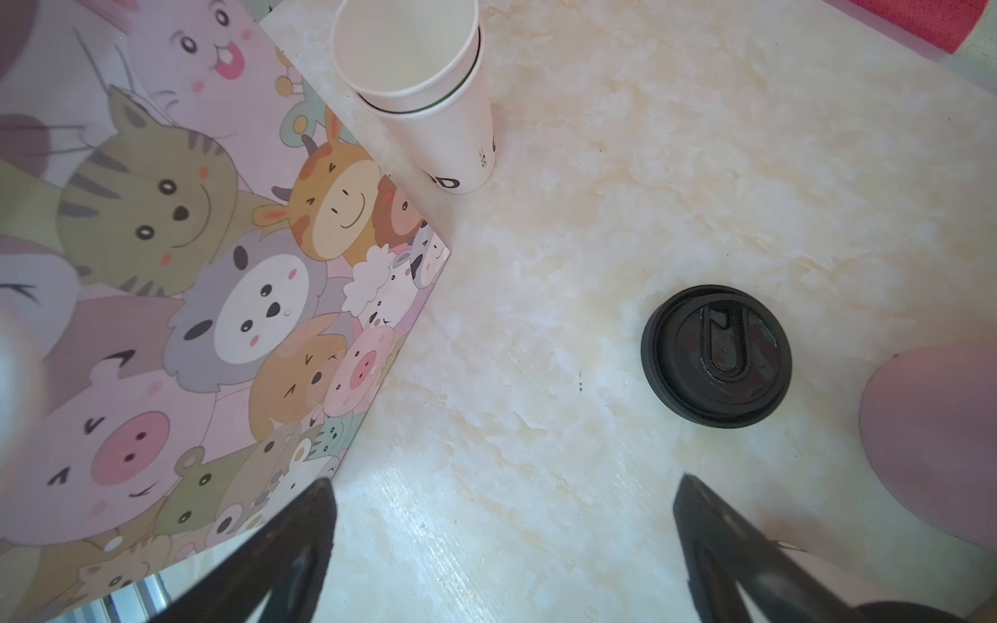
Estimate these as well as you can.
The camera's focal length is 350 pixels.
<question>how far ahead along the gripper direction is the loose black lid @ <717, 356>
A. 60 mm B. 126 mm</question>
<answer>B. 126 mm</answer>
<question>Exercise: find the lateral displacement from the fingertips to the loose black lid @ <717, 356>.
A. right by 139 mm B. left by 139 mm</question>
<answer>A. right by 139 mm</answer>
